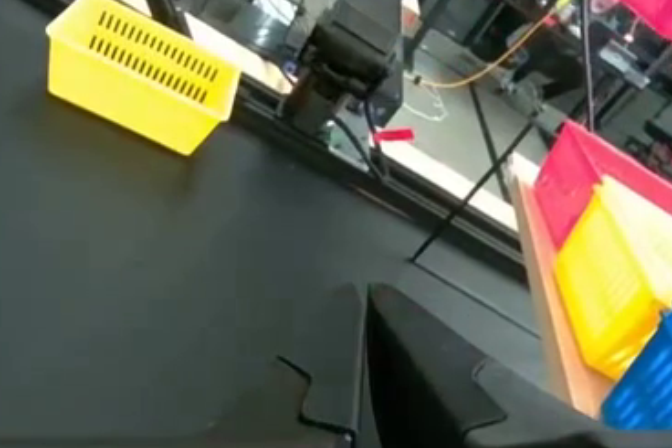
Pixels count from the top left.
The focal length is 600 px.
> For someone facing the lens head-on, which arm, right or left, would have to reach across their body to touch the red perforated plastic basket @ 585,160?
right
> Is the yellow basket @ 150,101 closest to the right or left edge of the photo?
left
> From the camera's own point of view, is the yellow basket @ 150,101 toward its left or right?
left
